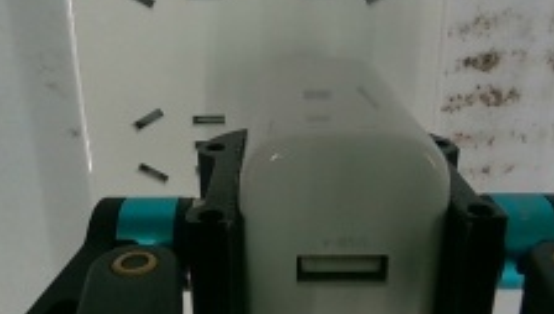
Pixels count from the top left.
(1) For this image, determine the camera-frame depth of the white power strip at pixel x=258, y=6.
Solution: 11.9 cm from the camera.
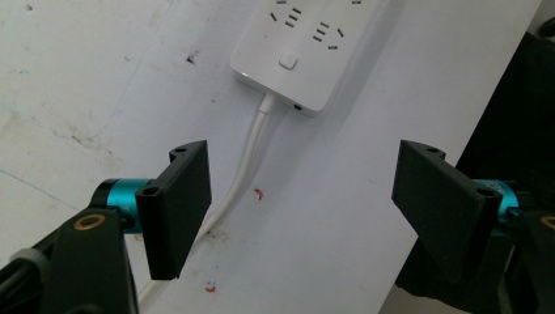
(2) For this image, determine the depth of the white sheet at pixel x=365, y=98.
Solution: 25.7 cm from the camera.
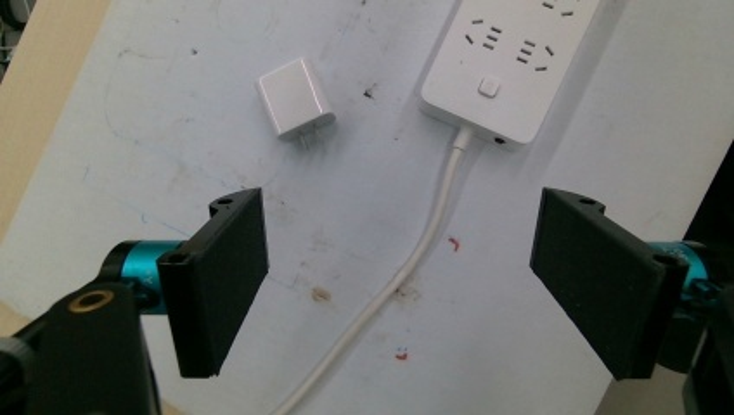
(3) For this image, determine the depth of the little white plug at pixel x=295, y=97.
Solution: 27.9 cm from the camera.
